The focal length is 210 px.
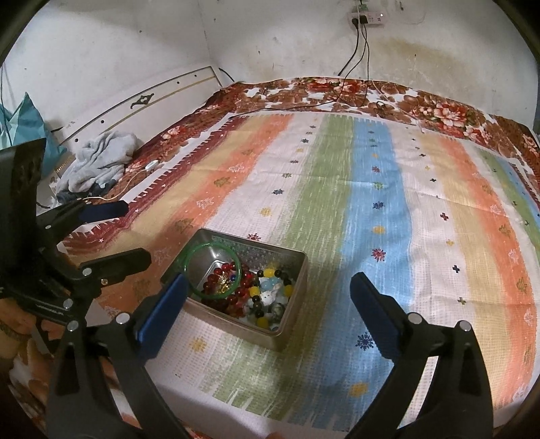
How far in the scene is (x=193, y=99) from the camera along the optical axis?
1.003m

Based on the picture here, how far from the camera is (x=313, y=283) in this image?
0.834 feet

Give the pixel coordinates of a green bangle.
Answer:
(199, 252)

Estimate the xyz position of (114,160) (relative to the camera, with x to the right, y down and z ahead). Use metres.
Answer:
(-0.529, -0.198, 0.539)

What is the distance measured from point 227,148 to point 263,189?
0.250m

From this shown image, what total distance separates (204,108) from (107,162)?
622 mm

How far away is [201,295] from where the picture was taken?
0.242 metres

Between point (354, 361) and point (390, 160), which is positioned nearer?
point (354, 361)

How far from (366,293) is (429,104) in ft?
3.370

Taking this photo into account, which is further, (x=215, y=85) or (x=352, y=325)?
(x=215, y=85)

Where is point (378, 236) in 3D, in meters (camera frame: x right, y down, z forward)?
(0.165, 0.027, 0.286)

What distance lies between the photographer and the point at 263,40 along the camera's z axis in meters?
0.880

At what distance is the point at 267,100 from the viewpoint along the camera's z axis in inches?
34.67

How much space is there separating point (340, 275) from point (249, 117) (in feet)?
2.357

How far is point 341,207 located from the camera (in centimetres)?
34.4

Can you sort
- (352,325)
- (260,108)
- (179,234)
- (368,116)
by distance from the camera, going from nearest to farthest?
(352,325) < (179,234) < (368,116) < (260,108)

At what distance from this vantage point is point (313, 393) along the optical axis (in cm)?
15.5

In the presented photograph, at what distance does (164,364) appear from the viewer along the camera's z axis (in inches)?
7.48
